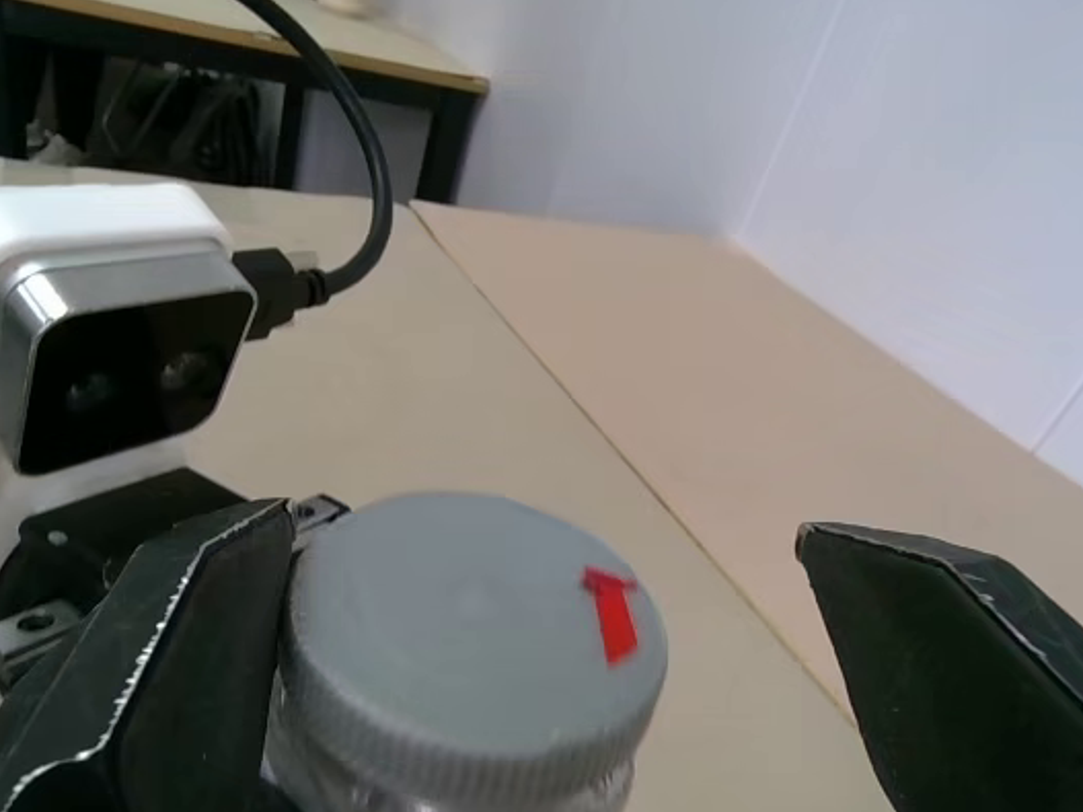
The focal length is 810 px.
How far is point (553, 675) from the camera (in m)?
0.09
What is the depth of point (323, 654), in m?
0.09
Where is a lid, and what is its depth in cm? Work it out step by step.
Pixel: (475, 648)
Edge pixels: (293, 623), (663, 678)
Size in pixels = sqrt((663 - 293)^2 + (678 - 623)^2) = 374 px
True size ≈ 4.2 cm
Distance from the camera = focal length * true size / size in pixels = 810 * 4.2 / 374 = 9.1 cm
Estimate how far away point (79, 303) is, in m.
0.12
